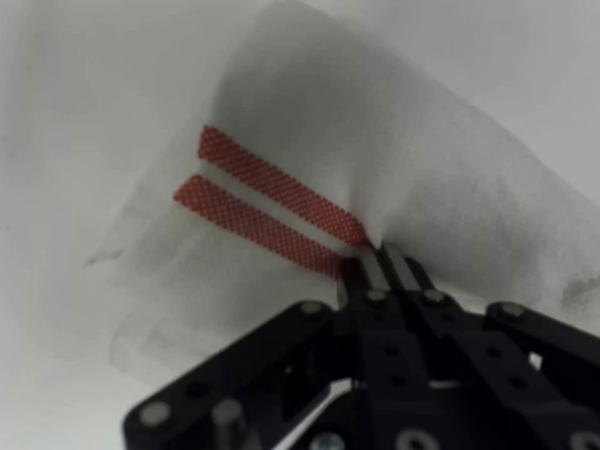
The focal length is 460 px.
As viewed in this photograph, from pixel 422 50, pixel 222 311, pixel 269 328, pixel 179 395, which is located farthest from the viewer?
pixel 222 311

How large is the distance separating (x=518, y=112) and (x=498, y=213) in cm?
3.3

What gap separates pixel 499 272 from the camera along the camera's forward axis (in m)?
0.16

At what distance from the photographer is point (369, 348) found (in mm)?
99

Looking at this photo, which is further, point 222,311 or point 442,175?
point 222,311

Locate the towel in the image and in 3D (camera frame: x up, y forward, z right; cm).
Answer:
[453, 169], at (1.8, 15.1, 5.0)

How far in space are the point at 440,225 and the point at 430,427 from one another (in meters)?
0.09

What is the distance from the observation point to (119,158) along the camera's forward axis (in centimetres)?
16.8

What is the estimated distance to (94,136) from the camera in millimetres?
166

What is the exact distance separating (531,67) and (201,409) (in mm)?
136

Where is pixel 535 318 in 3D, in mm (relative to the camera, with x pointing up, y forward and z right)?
(-24, 121, 61)

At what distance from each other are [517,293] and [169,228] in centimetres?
12.6

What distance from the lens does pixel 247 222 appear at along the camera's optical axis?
16.4 centimetres

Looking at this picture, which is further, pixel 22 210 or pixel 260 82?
pixel 22 210

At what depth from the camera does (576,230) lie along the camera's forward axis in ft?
0.52

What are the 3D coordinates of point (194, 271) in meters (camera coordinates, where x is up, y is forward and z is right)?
(-0.017, 0.169, -0.039)

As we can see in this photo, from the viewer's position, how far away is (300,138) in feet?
0.51

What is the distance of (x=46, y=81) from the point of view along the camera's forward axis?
0.16 meters
